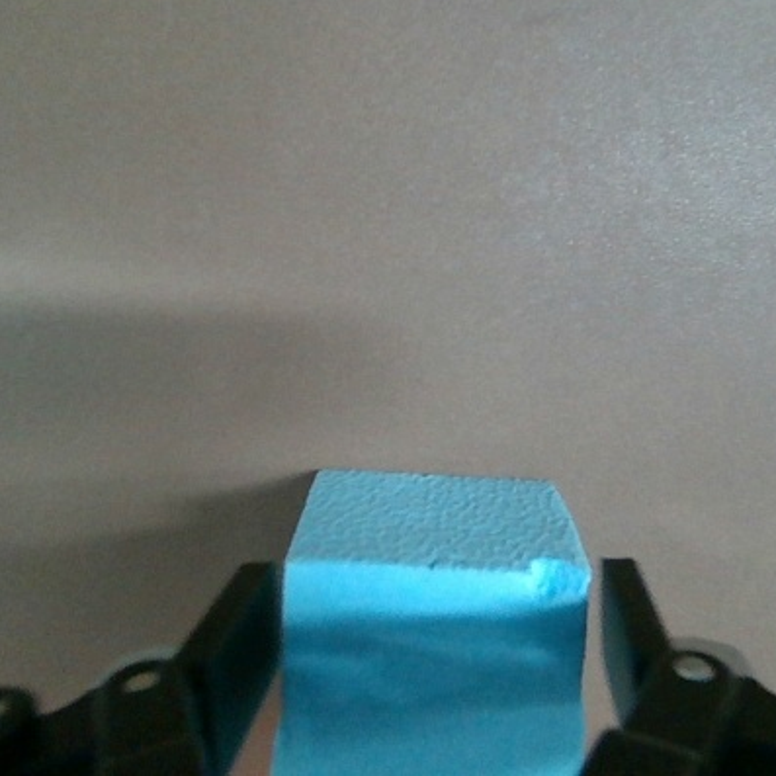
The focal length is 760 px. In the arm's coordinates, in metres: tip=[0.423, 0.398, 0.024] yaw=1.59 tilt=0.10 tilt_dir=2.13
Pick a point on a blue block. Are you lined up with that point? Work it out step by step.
Blue block: pixel (434, 604)
Where the gripper would land: (439, 585)
Error right in the picture ~ -0.001 m
Error up in the picture ~ 0.006 m, after correcting for the viewing angle (in raw pixels, the point is below the landing spot)
Picture right, in the arm's axes = (cos(yaw), sin(yaw)) = (cos(1.59), sin(1.59)) = (-0.019, 1.000)
Picture up, in the arm's axes = (-sin(yaw), cos(yaw)) = (-1.000, -0.019)
Move = error right * picture right + error up * picture up = -0.001 * (-0.019, 1.000) + 0.006 * (-1.000, -0.019) = (-0.006, -0.001) m
New position = tip + move = (0.423, 0.398) + (-0.006, -0.001) = (0.417, 0.397) m
Length of the move = sqrt((-0.006)**2 + (-0.001)**2) = 0.006 m
Lined up (within 0.02 m)? 0.006 < 0.02, so yes
